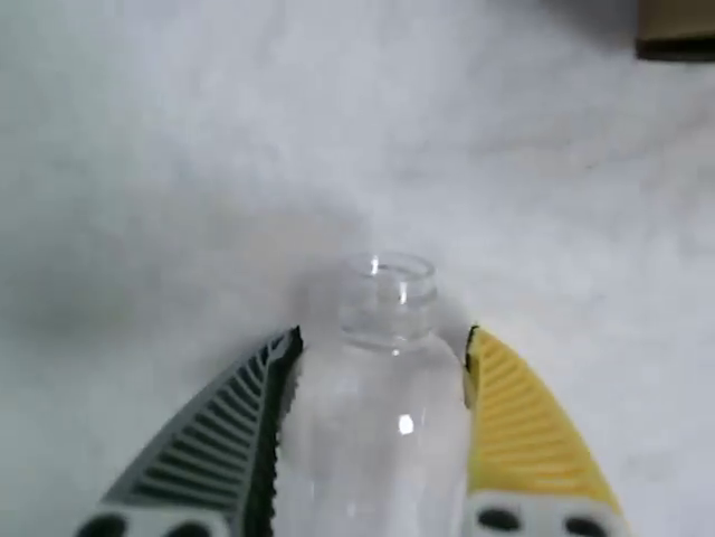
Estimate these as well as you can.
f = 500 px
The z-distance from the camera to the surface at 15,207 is 0.123 m.
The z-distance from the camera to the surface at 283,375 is 0.115 m.
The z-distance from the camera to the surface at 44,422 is 0.140 m.
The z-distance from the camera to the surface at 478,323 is 0.132 m.
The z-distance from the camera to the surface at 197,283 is 0.129 m.
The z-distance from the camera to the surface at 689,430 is 0.141 m.
